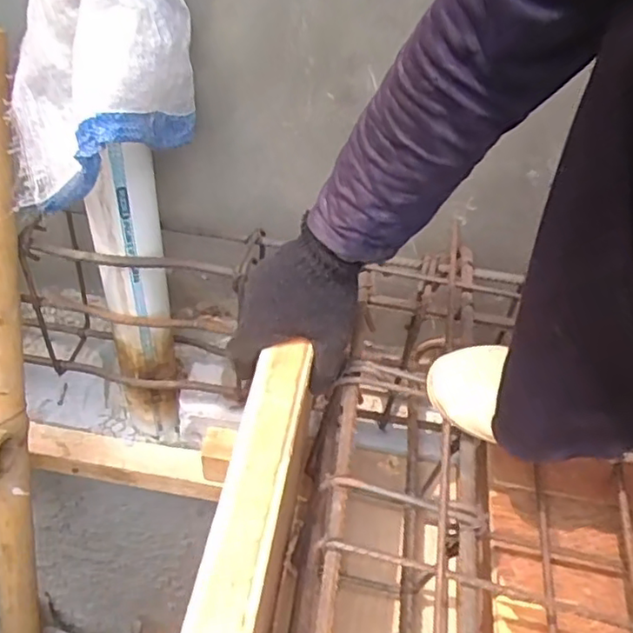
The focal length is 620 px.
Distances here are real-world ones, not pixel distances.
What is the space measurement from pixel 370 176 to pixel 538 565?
38.4 centimetres

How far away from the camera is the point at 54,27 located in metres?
0.49

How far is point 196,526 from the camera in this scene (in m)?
1.14

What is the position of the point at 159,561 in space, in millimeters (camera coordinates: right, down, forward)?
(-335, 519, 1323)

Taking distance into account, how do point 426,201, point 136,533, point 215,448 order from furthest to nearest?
point 136,533
point 215,448
point 426,201

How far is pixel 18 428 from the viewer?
758 millimetres

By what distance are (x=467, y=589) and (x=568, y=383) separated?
0.568 ft

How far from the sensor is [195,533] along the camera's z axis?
1.18m

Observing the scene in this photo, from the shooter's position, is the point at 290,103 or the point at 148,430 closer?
the point at 290,103

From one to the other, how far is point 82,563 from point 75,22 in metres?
1.31

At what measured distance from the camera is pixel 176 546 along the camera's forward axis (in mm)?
1247

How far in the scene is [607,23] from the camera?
1.011 feet

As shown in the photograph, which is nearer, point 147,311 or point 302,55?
point 302,55

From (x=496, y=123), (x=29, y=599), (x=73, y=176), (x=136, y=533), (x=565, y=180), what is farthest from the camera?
(x=136, y=533)

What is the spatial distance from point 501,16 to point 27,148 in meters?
0.42

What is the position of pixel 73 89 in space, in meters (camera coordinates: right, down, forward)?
(-0.211, -0.196, 0.513)

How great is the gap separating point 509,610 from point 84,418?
645 mm

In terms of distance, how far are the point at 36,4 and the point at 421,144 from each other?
338 mm

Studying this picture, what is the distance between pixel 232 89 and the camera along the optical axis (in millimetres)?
665

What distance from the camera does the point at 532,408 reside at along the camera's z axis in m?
0.48

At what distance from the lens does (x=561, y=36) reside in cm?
31.7

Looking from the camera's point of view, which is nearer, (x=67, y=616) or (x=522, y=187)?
(x=522, y=187)

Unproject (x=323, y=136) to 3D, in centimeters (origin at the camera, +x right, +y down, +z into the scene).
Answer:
(0.7, -19.5, 66.4)
